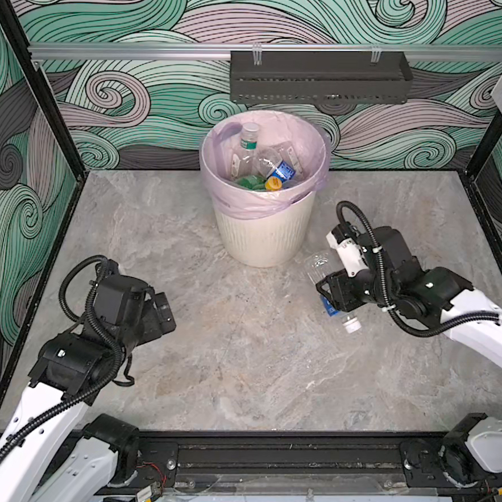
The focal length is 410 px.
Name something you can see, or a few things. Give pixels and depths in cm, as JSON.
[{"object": "clear bottle green cap", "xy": [247, 165], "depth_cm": 97.1}, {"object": "green bottle", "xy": [253, 182], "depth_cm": 92.1}, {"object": "pink bin liner bag", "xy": [223, 137], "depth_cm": 94.1}, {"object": "black base rail", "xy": [166, 464], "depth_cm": 74.3}]
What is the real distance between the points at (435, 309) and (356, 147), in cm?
74.1
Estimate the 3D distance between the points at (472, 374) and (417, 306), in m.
0.427
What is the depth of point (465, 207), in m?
1.156
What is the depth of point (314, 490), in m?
0.725
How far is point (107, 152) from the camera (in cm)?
122.6
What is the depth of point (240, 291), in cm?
97.9
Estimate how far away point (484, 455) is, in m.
0.618
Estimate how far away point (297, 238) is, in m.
0.969
